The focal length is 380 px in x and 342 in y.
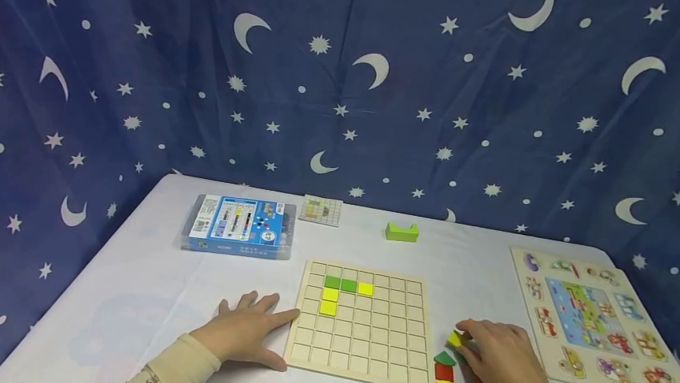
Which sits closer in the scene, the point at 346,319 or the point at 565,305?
the point at 346,319

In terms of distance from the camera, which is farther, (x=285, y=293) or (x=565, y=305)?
(x=565, y=305)

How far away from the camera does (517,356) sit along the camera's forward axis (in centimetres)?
50.9

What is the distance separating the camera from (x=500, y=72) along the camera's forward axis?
25.76 inches

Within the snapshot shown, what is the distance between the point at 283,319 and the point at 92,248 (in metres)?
0.369

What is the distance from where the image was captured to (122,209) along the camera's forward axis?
2.321 feet

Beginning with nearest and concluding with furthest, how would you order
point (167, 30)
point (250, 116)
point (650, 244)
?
point (167, 30) < point (250, 116) < point (650, 244)

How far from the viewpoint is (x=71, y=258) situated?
568mm

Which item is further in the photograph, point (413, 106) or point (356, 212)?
point (356, 212)

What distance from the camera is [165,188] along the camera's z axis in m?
0.793

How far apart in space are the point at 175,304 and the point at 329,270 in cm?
27.2

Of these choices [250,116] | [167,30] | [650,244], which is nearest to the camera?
[167,30]

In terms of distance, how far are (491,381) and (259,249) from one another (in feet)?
1.349

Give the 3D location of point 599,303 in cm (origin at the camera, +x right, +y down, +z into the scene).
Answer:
(48.1, 23.3, 75.1)

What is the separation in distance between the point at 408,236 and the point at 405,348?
26.3 centimetres

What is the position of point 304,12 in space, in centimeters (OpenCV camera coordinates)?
(-5.6, -30.2, 57.5)

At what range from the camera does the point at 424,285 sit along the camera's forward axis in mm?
700

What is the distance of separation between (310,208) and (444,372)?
424 millimetres

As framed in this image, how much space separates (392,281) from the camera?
2.294 ft

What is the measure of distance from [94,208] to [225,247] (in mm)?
239

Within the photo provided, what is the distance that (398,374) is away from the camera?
55.5 cm

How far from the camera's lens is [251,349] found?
1.574ft

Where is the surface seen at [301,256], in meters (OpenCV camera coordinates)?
(-0.074, 0.136, 0.709)
